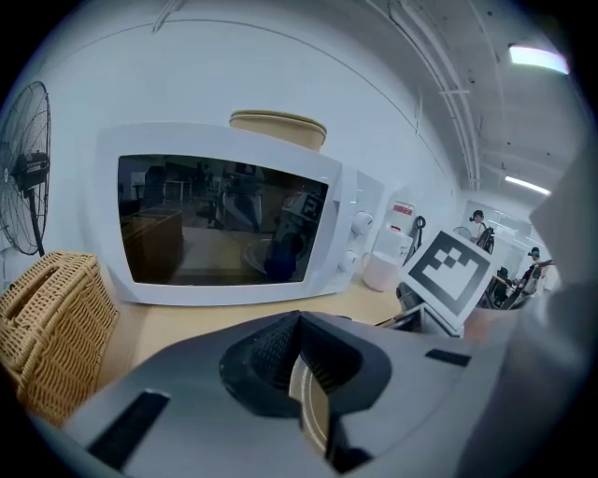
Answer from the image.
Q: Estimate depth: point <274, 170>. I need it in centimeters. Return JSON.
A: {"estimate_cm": 15.6}
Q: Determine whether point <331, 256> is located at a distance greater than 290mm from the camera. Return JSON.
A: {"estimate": false}
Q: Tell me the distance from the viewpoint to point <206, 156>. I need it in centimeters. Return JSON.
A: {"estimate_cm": 12.0}
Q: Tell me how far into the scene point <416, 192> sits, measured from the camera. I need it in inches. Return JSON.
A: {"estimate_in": 47.5}
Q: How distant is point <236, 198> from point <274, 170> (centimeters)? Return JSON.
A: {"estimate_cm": 5.5}
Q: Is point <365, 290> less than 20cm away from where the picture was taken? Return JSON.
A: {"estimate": false}
